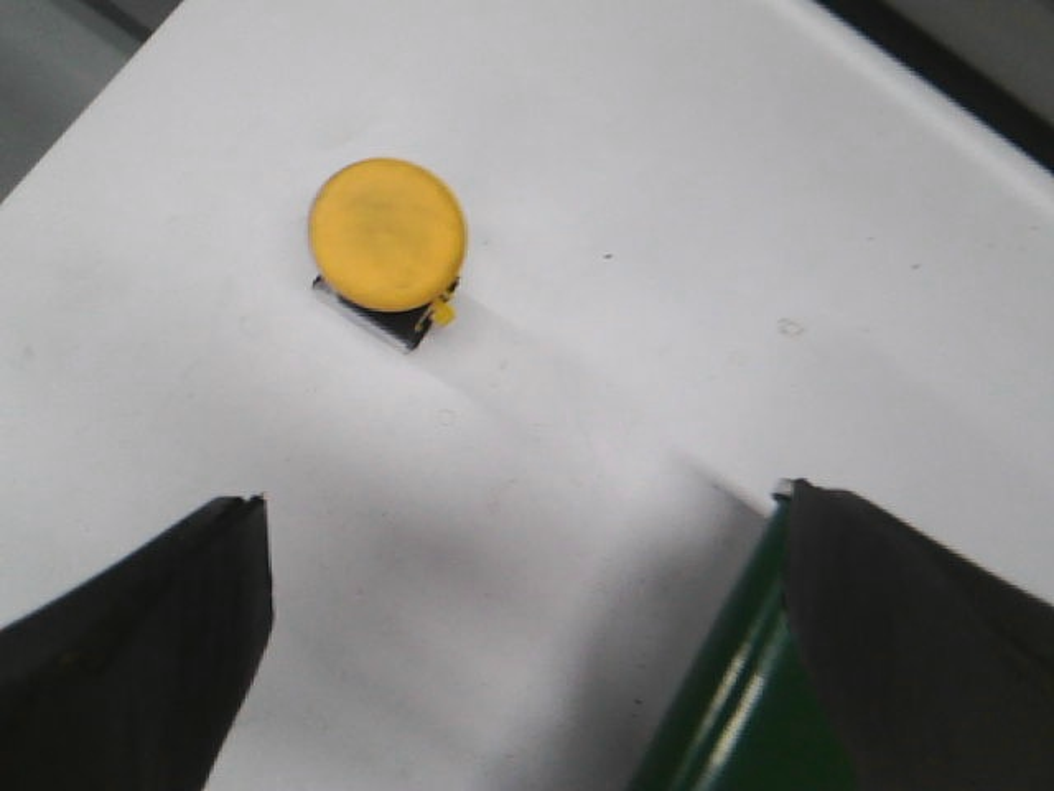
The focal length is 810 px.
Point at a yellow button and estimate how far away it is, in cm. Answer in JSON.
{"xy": [391, 236], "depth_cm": 19.4}
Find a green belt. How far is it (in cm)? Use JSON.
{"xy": [741, 701], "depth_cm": 19.6}
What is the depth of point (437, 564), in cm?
25.8
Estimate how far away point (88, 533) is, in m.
0.241
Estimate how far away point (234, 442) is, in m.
0.252
